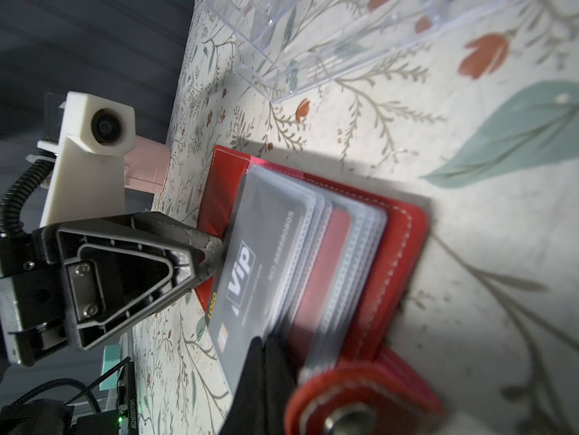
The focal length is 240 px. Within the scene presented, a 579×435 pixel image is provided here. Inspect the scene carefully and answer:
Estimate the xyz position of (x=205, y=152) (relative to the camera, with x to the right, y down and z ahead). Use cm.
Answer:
(-8.9, -6.4, 24.8)

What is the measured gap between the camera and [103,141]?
0.453ft

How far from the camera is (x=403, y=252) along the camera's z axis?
0.227ft

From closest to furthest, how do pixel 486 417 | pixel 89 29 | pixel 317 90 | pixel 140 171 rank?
pixel 486 417 → pixel 317 90 → pixel 140 171 → pixel 89 29

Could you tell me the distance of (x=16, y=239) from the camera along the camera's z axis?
11.1 centimetres

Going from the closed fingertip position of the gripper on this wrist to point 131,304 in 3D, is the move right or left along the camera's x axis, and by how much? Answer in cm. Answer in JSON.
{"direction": "left", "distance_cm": 8.0}

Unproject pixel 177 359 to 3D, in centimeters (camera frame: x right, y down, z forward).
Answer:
(-10.6, 12.4, 22.3)

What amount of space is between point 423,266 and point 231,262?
0.268 ft

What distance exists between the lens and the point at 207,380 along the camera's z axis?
0.543 ft

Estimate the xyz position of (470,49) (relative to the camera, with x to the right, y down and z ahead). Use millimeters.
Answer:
(49, -42, 69)

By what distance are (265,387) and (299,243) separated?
42 millimetres

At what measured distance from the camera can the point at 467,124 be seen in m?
0.068

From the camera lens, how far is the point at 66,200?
0.131m

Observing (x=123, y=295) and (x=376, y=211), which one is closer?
(x=376, y=211)

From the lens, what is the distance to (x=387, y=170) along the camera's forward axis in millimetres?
83

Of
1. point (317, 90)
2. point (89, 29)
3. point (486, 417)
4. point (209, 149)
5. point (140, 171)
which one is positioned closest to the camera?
point (486, 417)

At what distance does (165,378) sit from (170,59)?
58.4 cm

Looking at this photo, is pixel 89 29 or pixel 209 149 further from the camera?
pixel 89 29

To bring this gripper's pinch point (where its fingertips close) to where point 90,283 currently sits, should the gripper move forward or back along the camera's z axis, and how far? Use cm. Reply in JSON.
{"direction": "forward", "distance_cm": 2.2}

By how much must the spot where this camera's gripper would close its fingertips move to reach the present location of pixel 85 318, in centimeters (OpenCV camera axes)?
(-9.6, -0.2, 2.0)

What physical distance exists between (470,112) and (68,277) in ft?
0.561

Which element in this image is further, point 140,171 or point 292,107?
point 140,171

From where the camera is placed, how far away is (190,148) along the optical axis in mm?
302

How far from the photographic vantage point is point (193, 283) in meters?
0.125

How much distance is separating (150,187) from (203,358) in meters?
0.322

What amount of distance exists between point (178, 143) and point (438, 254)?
1.241 ft

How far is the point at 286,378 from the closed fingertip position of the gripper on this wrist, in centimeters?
2.2
